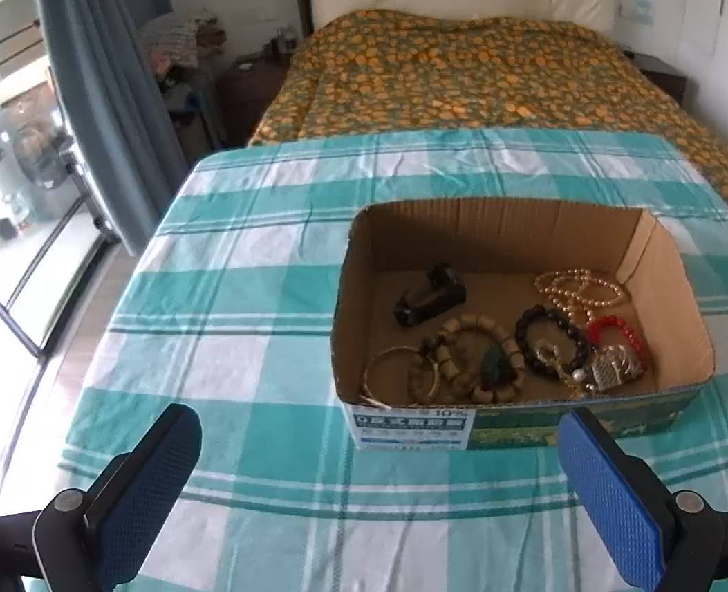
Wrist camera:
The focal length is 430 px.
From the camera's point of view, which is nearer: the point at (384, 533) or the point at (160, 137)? The point at (384, 533)
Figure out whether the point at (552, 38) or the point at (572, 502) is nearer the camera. The point at (572, 502)
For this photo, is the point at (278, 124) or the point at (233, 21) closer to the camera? The point at (278, 124)
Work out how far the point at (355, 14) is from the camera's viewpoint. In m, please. 1.78m
